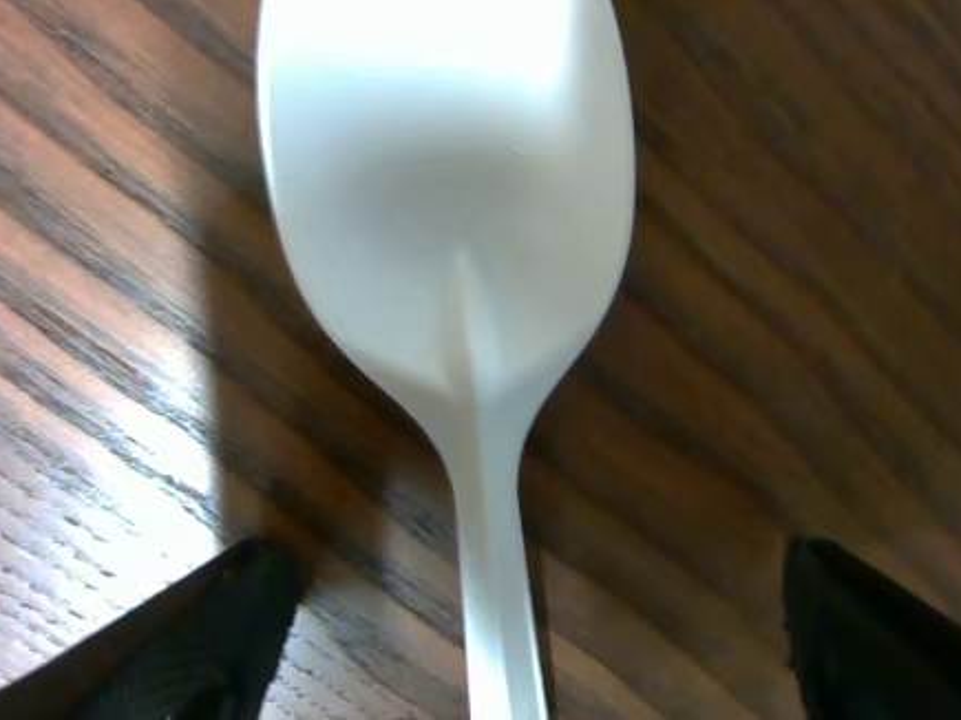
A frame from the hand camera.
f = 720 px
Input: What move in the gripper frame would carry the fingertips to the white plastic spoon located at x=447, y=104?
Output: 0.3 in left, 2.4 in up and 0.3 in forward
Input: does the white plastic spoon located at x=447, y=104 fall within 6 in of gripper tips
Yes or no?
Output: yes
